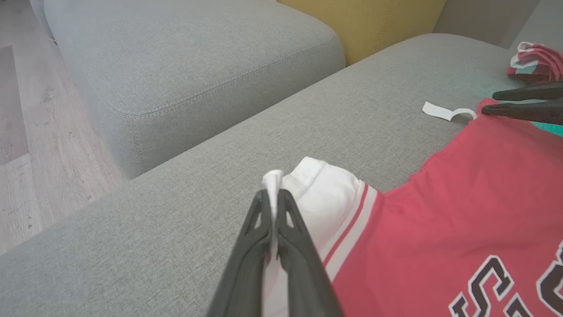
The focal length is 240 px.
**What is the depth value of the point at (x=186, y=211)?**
21.3 centimetres.

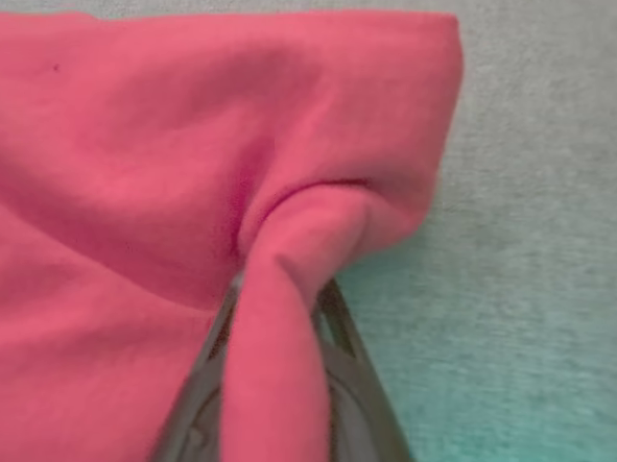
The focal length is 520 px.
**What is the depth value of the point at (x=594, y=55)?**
15.6 centimetres.

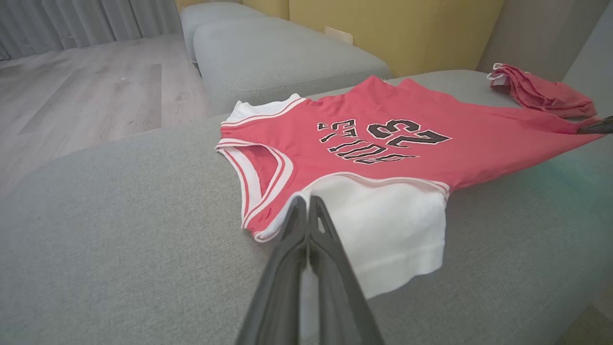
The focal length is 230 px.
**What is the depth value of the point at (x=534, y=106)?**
41.5 centimetres.

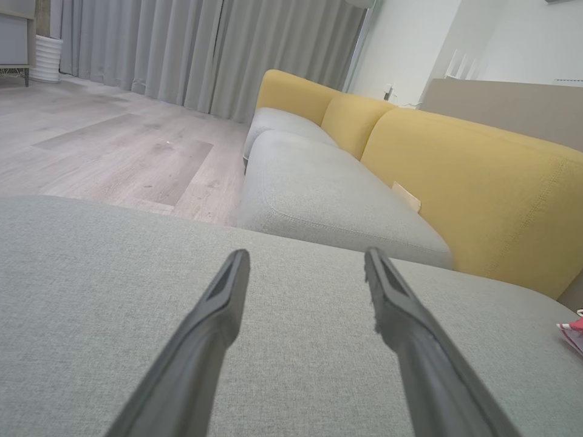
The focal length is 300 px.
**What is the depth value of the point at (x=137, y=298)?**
27.7 centimetres.

